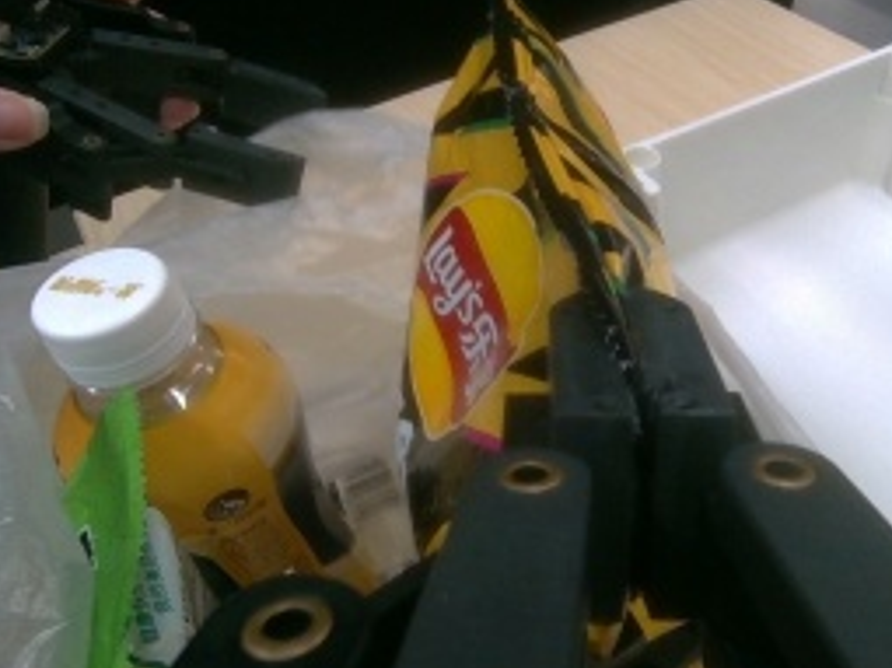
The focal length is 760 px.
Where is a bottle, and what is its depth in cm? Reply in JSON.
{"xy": [239, 494], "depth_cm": 19.1}
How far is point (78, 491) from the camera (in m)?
0.17
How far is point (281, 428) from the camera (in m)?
0.20
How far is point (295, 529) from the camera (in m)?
0.22
